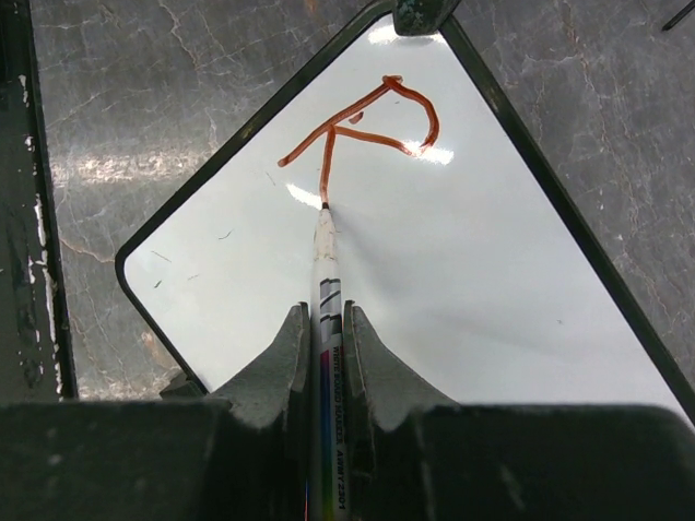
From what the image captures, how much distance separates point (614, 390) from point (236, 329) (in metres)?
0.164

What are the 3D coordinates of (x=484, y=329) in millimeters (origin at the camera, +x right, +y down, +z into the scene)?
(51, 26, 178)

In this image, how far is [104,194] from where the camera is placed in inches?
10.86

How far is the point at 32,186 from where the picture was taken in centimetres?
26.7

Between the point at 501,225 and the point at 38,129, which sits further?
the point at 38,129

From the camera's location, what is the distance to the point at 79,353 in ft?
0.895

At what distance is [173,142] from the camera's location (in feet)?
0.928

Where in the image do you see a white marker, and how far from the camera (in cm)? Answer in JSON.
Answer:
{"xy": [325, 267], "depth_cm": 15.7}

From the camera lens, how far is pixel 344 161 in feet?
0.574

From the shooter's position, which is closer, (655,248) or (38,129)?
(38,129)

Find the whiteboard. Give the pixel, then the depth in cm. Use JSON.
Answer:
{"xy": [486, 273], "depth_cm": 16.9}

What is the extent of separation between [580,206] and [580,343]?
0.202 m

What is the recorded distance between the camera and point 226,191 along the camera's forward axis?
20.3 centimetres

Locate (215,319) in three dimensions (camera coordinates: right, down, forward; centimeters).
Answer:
(-6.7, 3.0, 23.8)

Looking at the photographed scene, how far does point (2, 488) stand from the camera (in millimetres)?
30

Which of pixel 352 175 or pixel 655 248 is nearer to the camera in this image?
pixel 352 175

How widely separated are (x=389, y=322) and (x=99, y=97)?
0.220m

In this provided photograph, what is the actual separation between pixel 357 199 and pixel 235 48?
172 mm

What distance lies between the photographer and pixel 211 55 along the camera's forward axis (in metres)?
0.288
